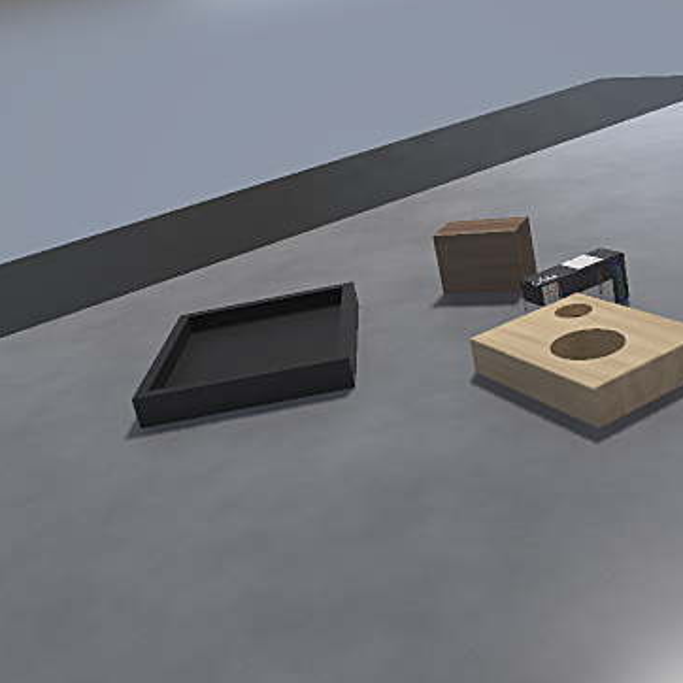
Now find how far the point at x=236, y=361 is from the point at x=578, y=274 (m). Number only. 0.174
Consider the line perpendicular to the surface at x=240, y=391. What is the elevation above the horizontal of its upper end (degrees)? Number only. 0
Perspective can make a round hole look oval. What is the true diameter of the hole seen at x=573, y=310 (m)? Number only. 0.017
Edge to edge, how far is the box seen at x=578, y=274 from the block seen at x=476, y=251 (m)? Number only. 0.040
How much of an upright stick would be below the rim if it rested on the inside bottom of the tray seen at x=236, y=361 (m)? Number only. 0.009
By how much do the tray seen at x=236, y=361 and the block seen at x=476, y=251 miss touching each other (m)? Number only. 0.049
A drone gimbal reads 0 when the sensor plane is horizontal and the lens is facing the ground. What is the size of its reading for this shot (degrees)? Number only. 69
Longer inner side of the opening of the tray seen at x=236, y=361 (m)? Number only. 0.099
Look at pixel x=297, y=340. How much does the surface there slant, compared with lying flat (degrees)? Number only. 0
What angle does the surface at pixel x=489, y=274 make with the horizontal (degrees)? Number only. 90
